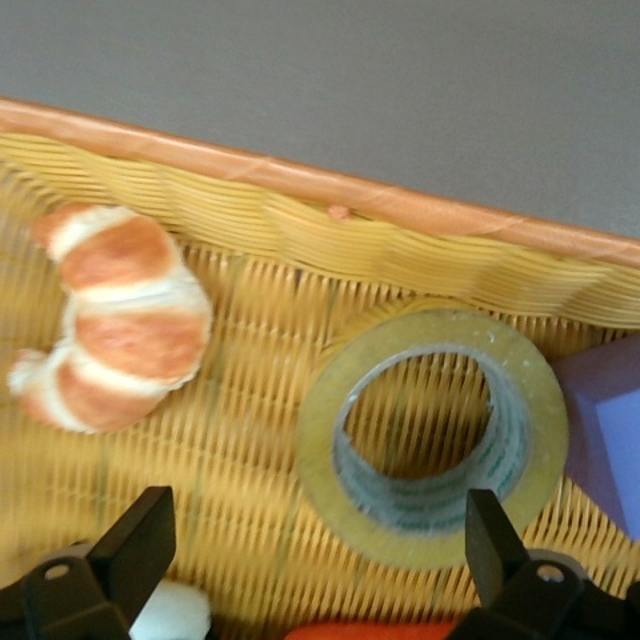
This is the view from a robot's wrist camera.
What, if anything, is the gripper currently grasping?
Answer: The gripper does not appear to be grasping anything, as its jaws are open.
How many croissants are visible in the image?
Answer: One croissant
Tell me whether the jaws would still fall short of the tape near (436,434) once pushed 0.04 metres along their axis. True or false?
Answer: true
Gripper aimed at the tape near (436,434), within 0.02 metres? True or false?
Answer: false
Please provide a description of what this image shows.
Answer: Two dark gripper jaws are positioned over a yellow woven basket that contains a croissant, a roll of tape, a purple object and partially visible white and orange-red objects, with a grey surface beyond it.
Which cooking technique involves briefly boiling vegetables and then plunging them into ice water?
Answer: Blanching
